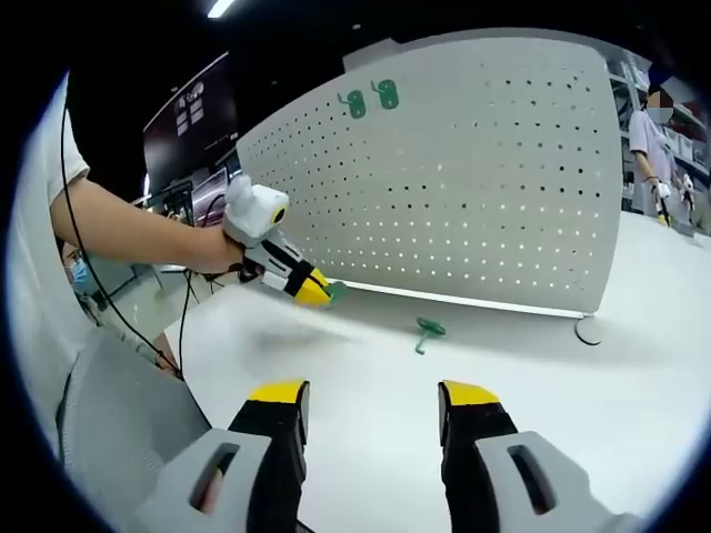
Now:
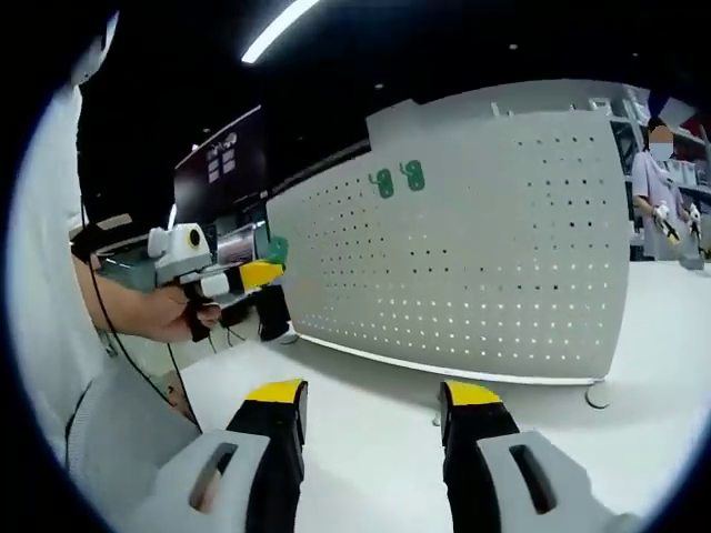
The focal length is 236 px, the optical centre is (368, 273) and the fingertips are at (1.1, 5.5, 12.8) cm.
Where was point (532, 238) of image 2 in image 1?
[517, 171]
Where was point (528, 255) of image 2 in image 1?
[512, 188]
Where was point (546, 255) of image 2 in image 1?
[531, 192]
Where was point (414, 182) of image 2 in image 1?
[387, 100]
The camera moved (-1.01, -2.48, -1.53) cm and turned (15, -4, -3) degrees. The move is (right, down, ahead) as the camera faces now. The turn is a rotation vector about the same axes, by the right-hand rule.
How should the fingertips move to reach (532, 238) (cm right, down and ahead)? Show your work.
Match in image 1: (517, 171)
Lens distortion: too large to triangulate
Depth: about 23.7 cm
Right of the camera: about 20.2 cm
Down from the camera: about -4.3 cm
From the fingertips = (right, down, depth) - fingertips = (20.2, -4.3, 23.7) - (1.1, 5.5, 12.8) = (19.1, -9.8, 10.9) cm
Would closing now pinch that exact spot? no
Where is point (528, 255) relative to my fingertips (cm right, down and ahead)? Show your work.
Match in image 1: (512, 188)
Lens distortion: too large to triangulate
Depth: about 24.5 cm
Right of the camera: about 19.9 cm
Down from the camera: about -2.2 cm
From the fingertips = (right, down, depth) - fingertips = (19.9, -2.2, 24.5) - (1.1, 5.5, 12.8) = (18.8, -7.7, 11.7) cm
Would closing now pinch that exact spot? no
